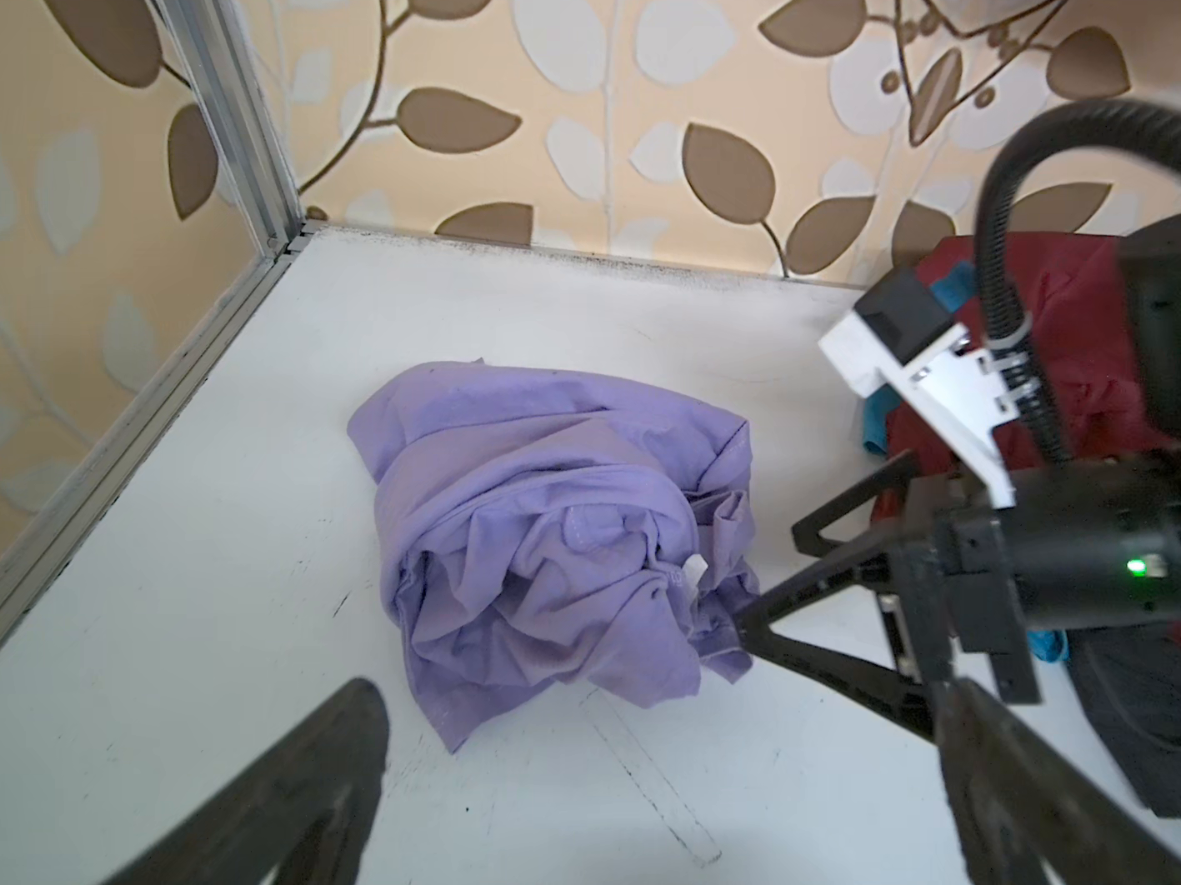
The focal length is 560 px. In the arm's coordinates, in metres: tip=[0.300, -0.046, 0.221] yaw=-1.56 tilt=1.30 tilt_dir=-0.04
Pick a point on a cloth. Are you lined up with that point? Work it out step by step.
Cloth: at (563, 489)
Where the gripper would land if it went straight down: below the picture
Gap right in the picture: about -0.027 m
Gap up in the picture: about 0.125 m
Picture right, in the arm's axes = (cos(yaw), sin(yaw)) = (cos(-1.56), sin(-1.56)) = (0.011, -1.000)
Picture up, in the arm's axes = (-sin(yaw), cos(yaw)) = (1.000, 0.011)
Move = gap right * picture right + gap up * picture up = -0.027 * (0.011, -1.000) + 0.125 * (1.000, 0.011) = (0.125, 0.028) m
Target = tip + move = (0.300, -0.046) + (0.125, 0.028) = (0.425, -0.018) m
Length of the move = sqrt(0.125^2 + 0.028^2) = 0.128 m
Lined up (within 0.02 m)? 0.128 >= 0.02, so no
